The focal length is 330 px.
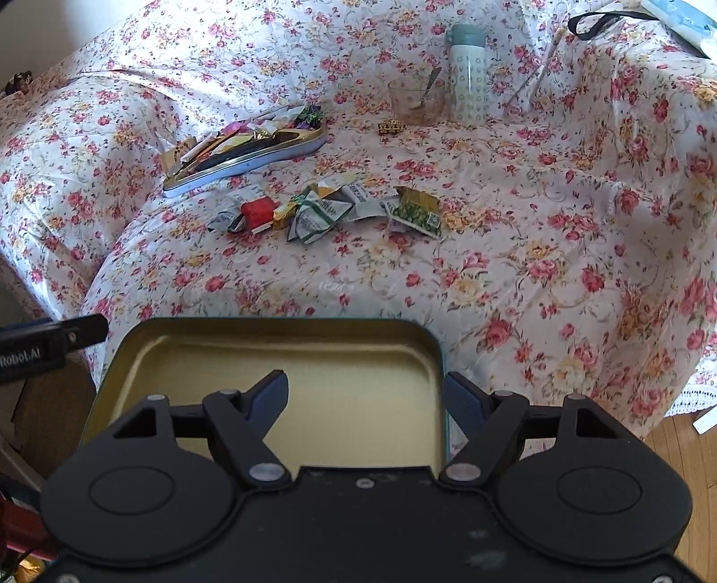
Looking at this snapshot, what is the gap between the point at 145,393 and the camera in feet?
0.882

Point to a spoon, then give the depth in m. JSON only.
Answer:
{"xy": [432, 78], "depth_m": 0.551}

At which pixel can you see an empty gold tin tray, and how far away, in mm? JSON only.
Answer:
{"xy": [278, 324], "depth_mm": 288}

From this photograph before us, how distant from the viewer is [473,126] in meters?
0.480

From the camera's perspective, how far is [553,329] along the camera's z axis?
0.253 metres

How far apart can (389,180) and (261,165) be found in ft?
0.727

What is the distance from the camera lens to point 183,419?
0.077m

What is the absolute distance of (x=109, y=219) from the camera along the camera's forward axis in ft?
1.507

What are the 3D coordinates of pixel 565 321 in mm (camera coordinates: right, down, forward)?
(168, 24, 250)

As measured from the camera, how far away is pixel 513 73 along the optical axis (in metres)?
0.459

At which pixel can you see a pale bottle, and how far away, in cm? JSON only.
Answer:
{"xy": [468, 72], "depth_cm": 45.8}

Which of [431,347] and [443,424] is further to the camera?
[431,347]

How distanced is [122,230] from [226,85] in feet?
1.214

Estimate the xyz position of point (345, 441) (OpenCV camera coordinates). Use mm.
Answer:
(-17, 109, 231)

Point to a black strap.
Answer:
[596,19]

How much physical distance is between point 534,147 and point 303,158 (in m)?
0.358

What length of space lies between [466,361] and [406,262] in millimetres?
111

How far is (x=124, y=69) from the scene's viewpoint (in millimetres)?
447

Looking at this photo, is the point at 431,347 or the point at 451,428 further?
the point at 431,347

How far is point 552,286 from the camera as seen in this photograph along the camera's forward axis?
264 mm

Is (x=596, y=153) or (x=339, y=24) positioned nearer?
(x=596, y=153)
